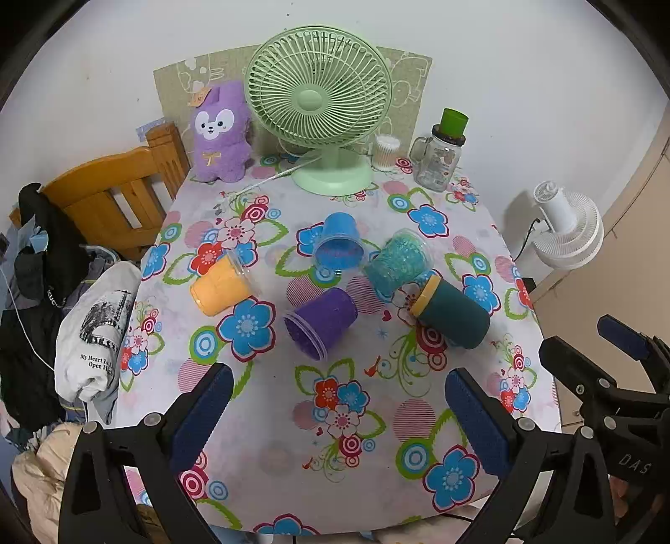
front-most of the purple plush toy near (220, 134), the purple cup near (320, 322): purple cup
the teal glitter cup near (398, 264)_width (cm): 6
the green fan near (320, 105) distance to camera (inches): 11
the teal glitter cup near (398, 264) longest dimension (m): 0.09
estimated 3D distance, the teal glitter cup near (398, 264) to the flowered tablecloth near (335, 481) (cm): 29
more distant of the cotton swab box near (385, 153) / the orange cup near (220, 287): cotton swab box
